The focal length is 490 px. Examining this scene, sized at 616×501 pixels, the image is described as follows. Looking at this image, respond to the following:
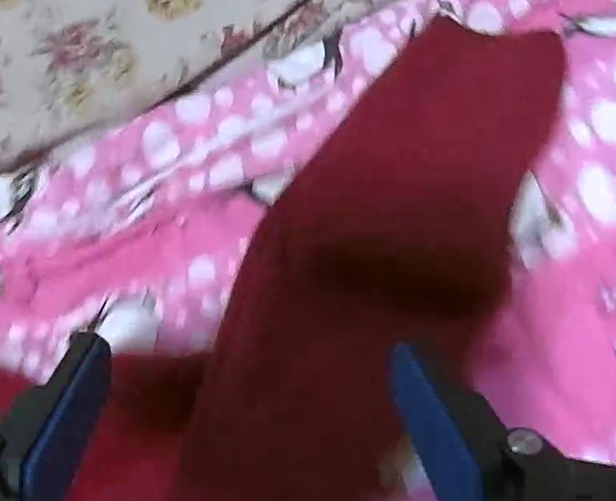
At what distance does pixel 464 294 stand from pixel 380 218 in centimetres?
4.4

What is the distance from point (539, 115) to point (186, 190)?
167 mm

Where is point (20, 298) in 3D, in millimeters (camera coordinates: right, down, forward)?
(-156, 29, 236)

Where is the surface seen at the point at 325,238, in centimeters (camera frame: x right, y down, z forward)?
(0.7, -0.5, 19.6)

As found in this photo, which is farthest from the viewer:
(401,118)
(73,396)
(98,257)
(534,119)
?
(98,257)

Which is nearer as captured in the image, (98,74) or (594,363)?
(594,363)

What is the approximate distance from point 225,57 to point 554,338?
19.8cm

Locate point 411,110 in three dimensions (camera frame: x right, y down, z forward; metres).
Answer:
(0.047, -0.061, 0.209)

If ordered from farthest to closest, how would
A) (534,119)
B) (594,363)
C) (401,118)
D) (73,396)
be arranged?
(401,118) → (534,119) → (594,363) → (73,396)

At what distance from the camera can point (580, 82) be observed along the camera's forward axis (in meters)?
0.18

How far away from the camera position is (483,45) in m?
0.21

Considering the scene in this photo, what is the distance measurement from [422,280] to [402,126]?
0.07 m

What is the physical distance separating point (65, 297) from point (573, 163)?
0.25 m

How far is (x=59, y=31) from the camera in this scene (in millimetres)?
217

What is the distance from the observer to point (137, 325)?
219 millimetres

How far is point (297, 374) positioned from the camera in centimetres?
17.1

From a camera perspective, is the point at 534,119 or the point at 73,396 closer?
the point at 73,396

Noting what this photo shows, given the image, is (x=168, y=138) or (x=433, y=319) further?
(x=168, y=138)

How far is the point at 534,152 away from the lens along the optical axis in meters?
0.18

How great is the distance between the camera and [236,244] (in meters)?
0.23

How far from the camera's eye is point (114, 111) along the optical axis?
0.745 ft

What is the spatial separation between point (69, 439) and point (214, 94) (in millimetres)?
190

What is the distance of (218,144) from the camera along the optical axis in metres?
0.23
